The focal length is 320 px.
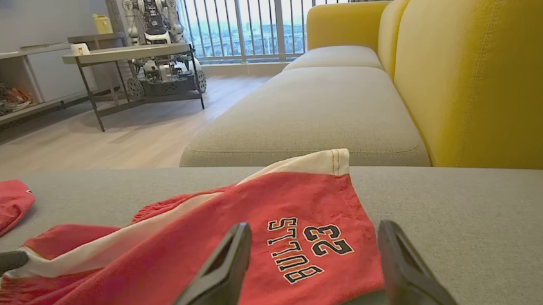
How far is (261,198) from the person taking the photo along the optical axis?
0.273 metres

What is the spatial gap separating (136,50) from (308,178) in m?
2.209

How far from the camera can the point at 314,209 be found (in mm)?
272

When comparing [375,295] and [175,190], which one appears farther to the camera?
[175,190]

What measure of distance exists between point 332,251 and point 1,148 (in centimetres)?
256.8

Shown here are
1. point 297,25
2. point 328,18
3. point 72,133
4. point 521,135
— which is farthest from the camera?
point 297,25

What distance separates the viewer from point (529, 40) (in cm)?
47.2

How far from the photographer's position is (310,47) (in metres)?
2.984

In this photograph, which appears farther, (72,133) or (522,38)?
(72,133)

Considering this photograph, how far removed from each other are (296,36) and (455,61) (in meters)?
3.682

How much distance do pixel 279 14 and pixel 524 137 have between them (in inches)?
151.51

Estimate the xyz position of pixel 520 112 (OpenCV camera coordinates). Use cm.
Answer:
(42.1, -7.2, 50.4)

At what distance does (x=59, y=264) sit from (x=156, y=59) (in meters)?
3.249

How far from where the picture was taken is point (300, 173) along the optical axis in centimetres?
29.3

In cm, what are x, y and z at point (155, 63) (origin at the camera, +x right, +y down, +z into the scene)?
(-105.7, -80.5, 322.7)

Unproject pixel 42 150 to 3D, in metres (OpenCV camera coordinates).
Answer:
(-1.337, -0.002, 2.023)

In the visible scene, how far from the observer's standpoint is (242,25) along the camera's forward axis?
13.715 feet

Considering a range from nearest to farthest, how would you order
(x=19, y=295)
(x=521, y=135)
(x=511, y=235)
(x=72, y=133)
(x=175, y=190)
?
(x=19, y=295) < (x=511, y=235) < (x=175, y=190) < (x=521, y=135) < (x=72, y=133)

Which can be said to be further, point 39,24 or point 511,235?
point 39,24

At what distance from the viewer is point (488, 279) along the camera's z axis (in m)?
0.226

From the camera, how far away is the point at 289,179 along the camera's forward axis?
28.7 cm

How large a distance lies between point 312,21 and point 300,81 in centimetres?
188.0

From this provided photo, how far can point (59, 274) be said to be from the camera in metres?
0.227
